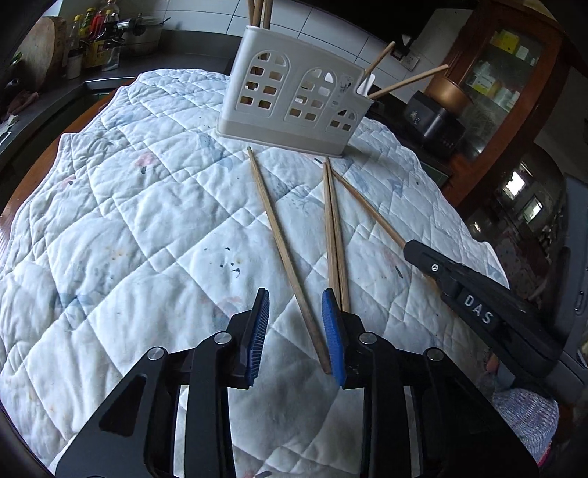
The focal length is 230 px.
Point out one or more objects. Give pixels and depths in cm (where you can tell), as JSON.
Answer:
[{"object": "wooden cabinet", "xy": [506, 66]}, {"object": "white quilted cloth", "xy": [128, 205], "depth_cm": 14.7}, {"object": "single loose chopstick", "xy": [279, 242], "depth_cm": 17.8}, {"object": "white utensil holder", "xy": [294, 99], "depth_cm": 23.4}]

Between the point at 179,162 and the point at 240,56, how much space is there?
135 millimetres

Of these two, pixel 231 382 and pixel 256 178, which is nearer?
pixel 231 382

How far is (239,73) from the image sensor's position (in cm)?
19.5

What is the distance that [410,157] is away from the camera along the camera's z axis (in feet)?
1.703

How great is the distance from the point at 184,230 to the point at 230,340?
0.109 metres

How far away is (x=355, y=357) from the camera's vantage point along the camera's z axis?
0.238ft

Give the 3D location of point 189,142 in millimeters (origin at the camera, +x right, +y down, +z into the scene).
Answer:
(-123, -109, 224)

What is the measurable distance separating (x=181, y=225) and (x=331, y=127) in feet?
0.760

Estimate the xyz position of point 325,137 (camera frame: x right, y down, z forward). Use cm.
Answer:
(4.0, -14.0, 29.3)

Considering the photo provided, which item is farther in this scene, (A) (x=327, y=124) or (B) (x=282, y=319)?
(A) (x=327, y=124)

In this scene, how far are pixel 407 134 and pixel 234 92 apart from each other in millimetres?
952

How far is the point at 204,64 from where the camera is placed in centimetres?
58.2

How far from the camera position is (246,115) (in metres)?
0.240

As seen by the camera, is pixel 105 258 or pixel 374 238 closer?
pixel 105 258

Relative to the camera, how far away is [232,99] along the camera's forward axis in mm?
219

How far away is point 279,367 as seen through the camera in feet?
0.395

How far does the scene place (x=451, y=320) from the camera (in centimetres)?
20.2
